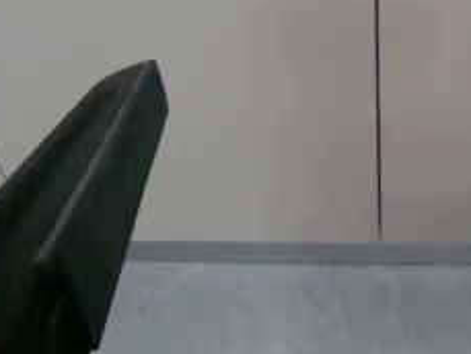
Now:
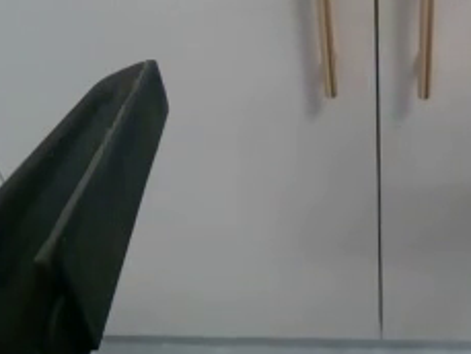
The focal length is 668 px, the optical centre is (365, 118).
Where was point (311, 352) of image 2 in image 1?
[299, 269]
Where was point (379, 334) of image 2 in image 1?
[377, 236]
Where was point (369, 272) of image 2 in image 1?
[365, 146]
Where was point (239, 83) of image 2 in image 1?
out of view
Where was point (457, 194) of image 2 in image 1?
out of view
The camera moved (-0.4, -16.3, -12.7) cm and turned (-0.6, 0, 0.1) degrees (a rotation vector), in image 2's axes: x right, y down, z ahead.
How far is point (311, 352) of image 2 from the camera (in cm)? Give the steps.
In image 1: (299, 269)
Lens distortion: small
With the camera's turn undone = (299, 269) rotated by (0.6, 0, -0.1) degrees = (299, 262)
Disparity in y = 262 − 352 = -90 px
Pixels from centre = 262 − 118 = 144 px
Depth = (focal length × move down − pixels from centre × move ahead) / disparity = (668 × (-16.3) − 144 × (-12.7)) / (-90) = (-10888.4 − (-1828.8)) / (-90) = -9059.6 / (-90) = 100.7 cm
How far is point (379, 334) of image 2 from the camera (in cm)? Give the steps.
In image 1: (377, 236)
Lens distortion: small
With the camera's turn undone = (377, 236) rotated by (0.6, 0, -0.1) degrees = (377, 229)
Disparity in y = 229 − 334 = -105 px
Pixels from centre = 229 − 118 = 111 px
Depth = (focal length × move down − pixels from centre × move ahead) / disparity = (668 × (-16.3) − 111 × (-12.7)) / (-105) = (-10888.4 − (-1409.7)) / (-105) = -9478.7 / (-105) = 90.3 cm
